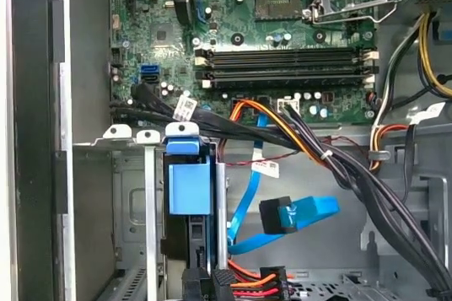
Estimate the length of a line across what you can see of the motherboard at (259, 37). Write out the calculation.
True size ~ 24.3 cm
Edge pixels: (111, 37), (374, 37)
Size in pixels = 374 - 111 = 263 px
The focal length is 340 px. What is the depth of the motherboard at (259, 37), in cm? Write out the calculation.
Distance from the camera = focal length * true size / size in pixels = 340 * 24.3 / 263 = 31.4 cm
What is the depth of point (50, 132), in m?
0.162
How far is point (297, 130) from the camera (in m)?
0.261
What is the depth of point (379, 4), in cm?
27.9
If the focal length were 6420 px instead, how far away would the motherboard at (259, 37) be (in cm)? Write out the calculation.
Distance from the camera = focal length * true size / size in pixels = 6420 * 24.3 / 263 = 593.2 cm
